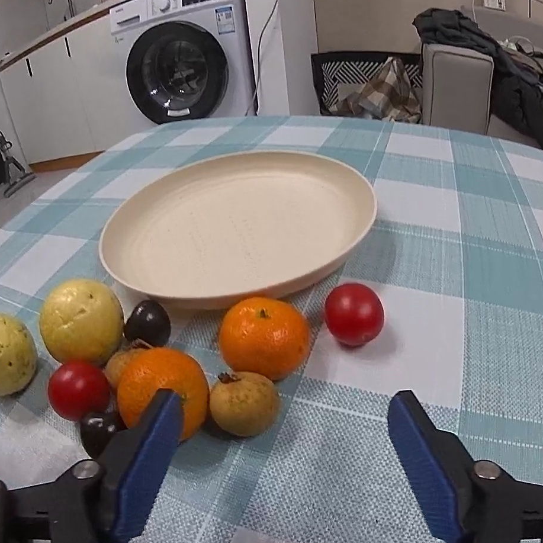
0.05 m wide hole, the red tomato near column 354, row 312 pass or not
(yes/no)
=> Yes.
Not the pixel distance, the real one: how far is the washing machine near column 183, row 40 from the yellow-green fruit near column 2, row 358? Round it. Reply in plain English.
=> I'd say 1.39 m.
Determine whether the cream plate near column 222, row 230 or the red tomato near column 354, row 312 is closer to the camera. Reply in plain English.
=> The red tomato is closer to the camera.
